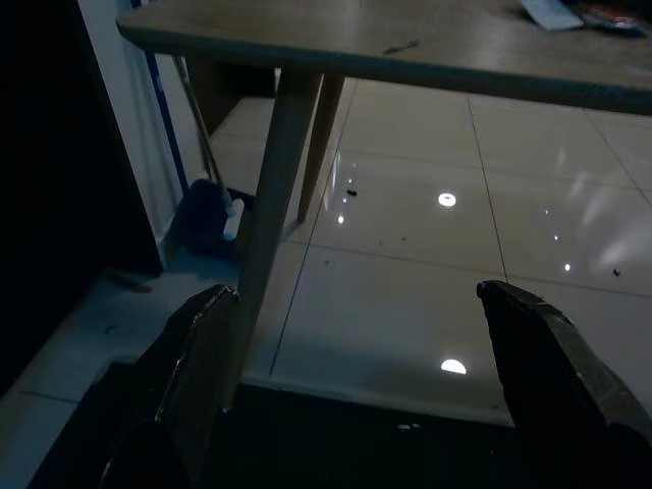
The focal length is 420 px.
The surface at 448,51 appears at a camera distance of 34.9 centimetres.
The surface at 121,120 appears at a camera distance of 86.6 centimetres.
The surface at 578,349 appears at a camera distance of 7.3 centimetres.
The surface at 162,95 appears at a camera distance of 98.0 centimetres.
The surface at 195,189 appears at a camera distance of 119.1 centimetres.
